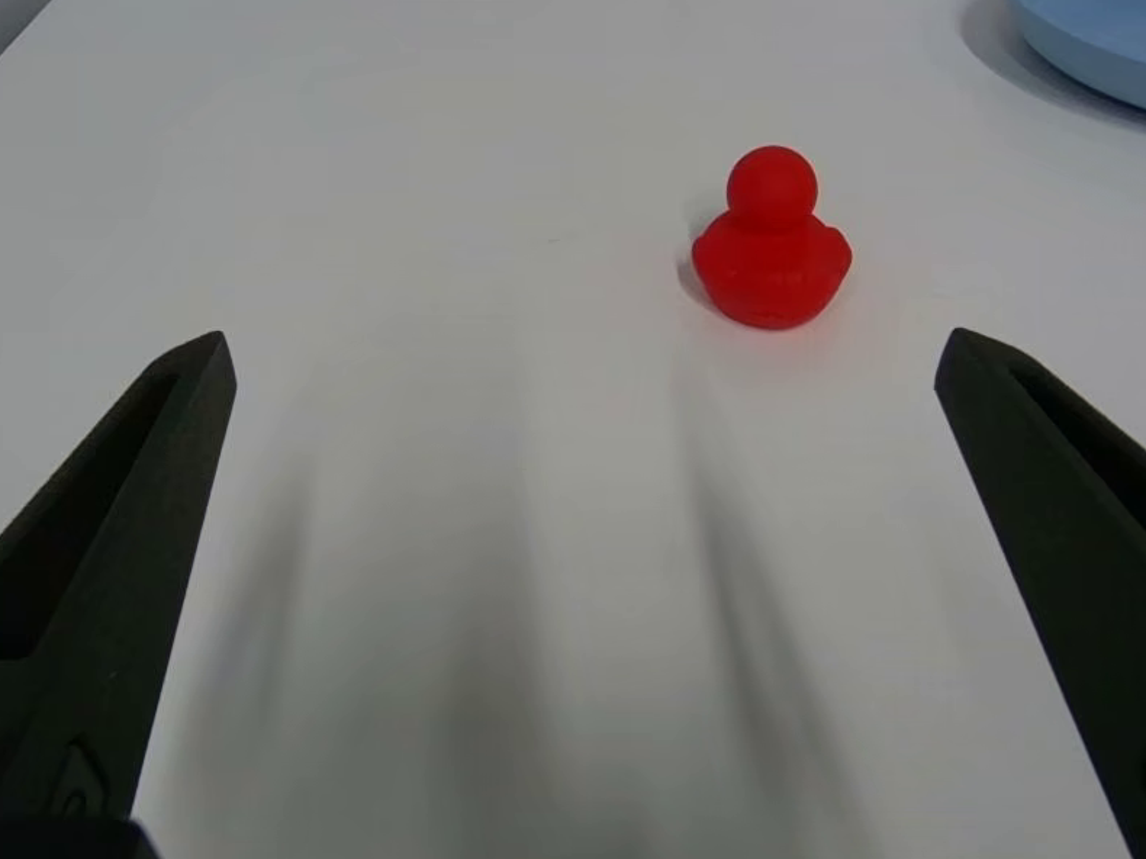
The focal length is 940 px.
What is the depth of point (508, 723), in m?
0.19
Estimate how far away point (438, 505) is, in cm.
23.6
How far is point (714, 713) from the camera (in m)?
0.19
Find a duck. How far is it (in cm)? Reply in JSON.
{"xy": [772, 243], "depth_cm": 27.0}
